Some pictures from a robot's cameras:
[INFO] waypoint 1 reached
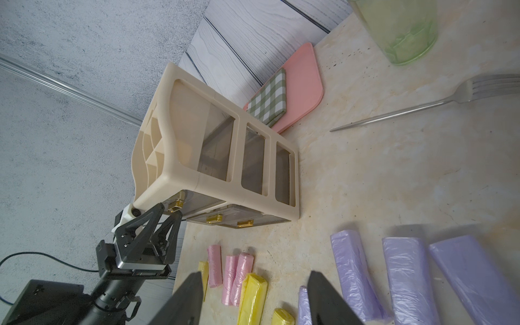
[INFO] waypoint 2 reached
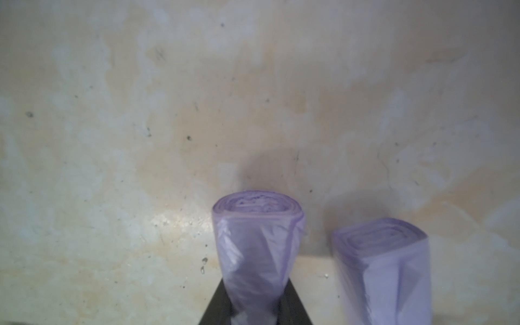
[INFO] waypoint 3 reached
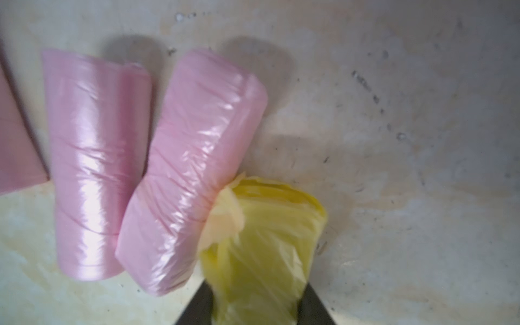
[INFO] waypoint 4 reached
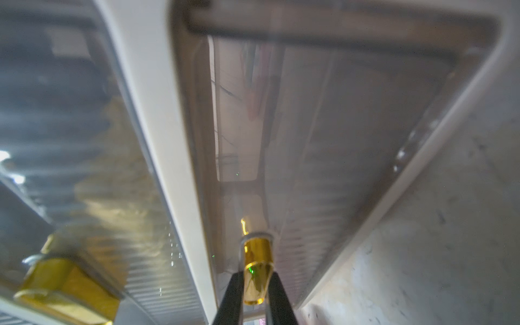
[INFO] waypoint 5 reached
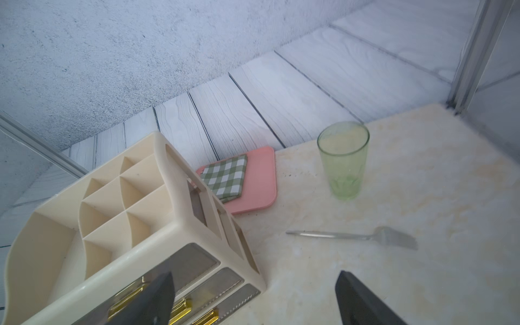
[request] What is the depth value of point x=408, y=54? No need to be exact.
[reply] 16in
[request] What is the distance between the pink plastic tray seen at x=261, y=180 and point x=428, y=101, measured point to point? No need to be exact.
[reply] 18in
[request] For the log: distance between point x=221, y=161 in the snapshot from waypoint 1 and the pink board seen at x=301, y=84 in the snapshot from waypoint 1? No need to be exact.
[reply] 13in
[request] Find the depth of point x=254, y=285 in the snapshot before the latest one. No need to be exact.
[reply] 3in
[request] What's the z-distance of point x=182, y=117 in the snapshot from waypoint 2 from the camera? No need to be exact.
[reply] 3in
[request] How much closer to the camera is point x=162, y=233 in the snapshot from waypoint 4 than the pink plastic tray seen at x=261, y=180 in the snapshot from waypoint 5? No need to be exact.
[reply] 17in
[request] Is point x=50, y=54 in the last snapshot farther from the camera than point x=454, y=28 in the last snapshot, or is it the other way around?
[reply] Point x=50, y=54 in the last snapshot
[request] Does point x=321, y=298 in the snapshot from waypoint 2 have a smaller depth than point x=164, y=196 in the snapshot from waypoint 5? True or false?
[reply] True
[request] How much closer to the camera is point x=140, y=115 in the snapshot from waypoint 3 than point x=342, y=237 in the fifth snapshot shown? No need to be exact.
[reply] 10in
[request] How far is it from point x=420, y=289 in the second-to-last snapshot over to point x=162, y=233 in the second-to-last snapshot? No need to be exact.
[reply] 4in
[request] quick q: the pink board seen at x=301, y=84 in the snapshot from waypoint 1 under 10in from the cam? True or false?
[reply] False
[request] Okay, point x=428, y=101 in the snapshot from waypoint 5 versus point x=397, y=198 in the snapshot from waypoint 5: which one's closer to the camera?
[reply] Point x=397, y=198 in the snapshot from waypoint 5
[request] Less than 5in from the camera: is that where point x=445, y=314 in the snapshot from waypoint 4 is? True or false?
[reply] True
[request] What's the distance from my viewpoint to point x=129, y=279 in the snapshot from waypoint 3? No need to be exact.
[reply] 5in
